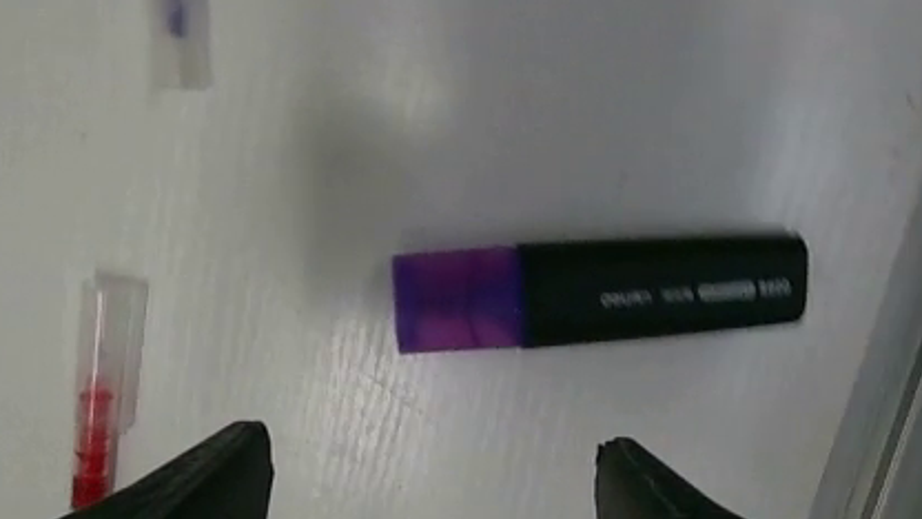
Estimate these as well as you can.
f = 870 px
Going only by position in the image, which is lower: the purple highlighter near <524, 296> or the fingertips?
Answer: the fingertips
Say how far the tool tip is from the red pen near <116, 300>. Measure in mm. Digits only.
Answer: 125
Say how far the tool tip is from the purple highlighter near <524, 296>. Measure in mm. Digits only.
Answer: 76
